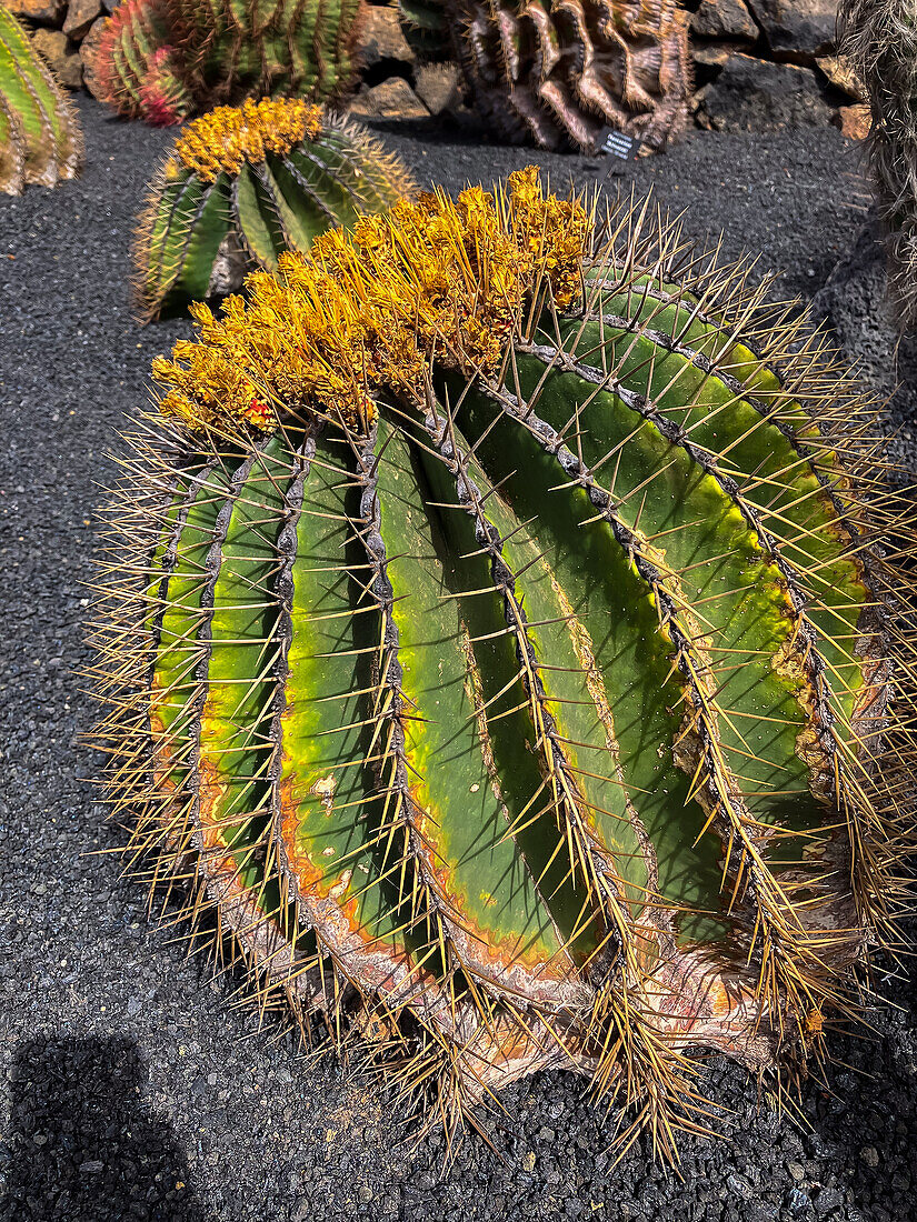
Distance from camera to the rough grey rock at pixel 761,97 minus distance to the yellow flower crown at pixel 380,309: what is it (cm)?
123.3 centimeters
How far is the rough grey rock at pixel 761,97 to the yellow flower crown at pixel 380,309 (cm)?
159.2 centimeters
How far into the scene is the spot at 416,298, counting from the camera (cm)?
70.3 centimeters
